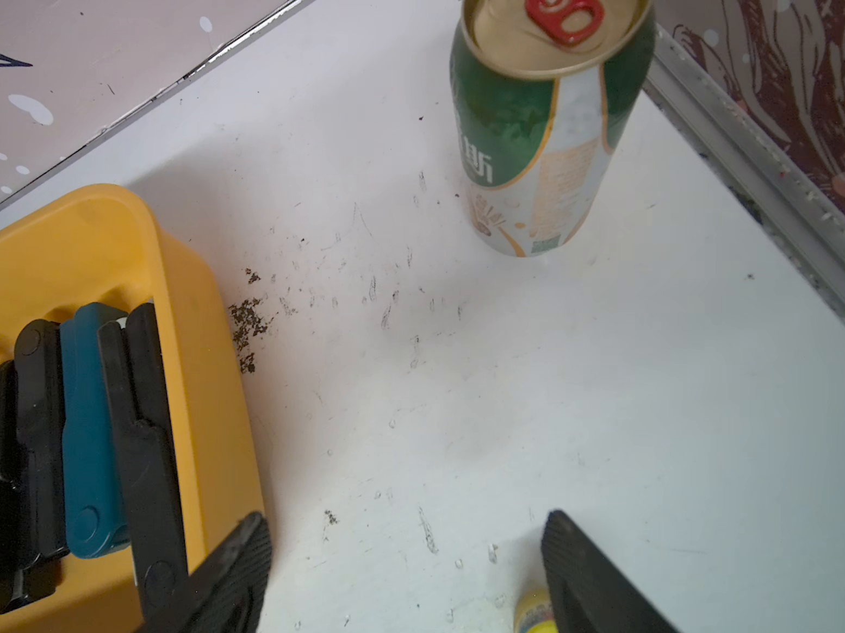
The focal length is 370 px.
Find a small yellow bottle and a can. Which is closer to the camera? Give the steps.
Small yellow bottle: pixel (534, 612), depth ≈ 15.5 cm
Can: pixel (548, 62), depth ≈ 10.7 cm
Comparison: 10.7 < 15.5
Answer: can
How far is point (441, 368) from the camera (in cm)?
20.8
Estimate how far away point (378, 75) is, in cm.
26.6
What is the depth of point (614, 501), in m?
0.175
